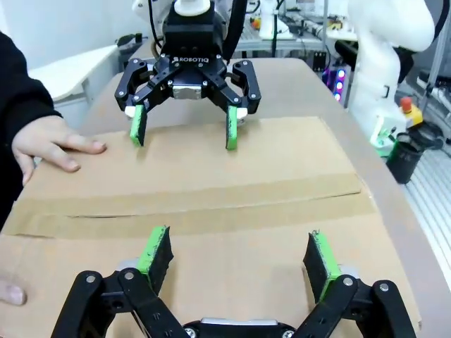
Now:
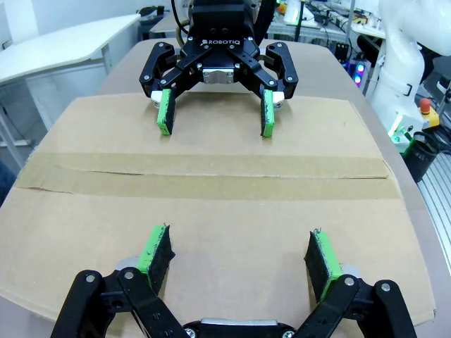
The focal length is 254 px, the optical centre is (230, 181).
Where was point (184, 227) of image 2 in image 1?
hidden
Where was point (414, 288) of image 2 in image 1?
hidden
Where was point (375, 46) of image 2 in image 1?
[353, 49]
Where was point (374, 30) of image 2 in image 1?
[349, 34]
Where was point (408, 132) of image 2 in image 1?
[391, 133]
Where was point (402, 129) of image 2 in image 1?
[385, 132]
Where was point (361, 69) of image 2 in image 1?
[341, 74]
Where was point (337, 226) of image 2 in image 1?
hidden
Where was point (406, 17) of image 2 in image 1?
[376, 18]
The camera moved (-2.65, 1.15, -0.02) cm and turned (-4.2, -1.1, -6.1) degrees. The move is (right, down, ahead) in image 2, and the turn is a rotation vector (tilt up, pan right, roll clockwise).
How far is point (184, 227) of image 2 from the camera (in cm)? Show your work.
In image 1: hidden, so can't triangulate
Estimated depth ≈ 16.5 cm
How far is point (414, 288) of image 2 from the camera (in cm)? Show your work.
In image 1: hidden, so can't triangulate
Estimated depth ≈ 13.0 cm
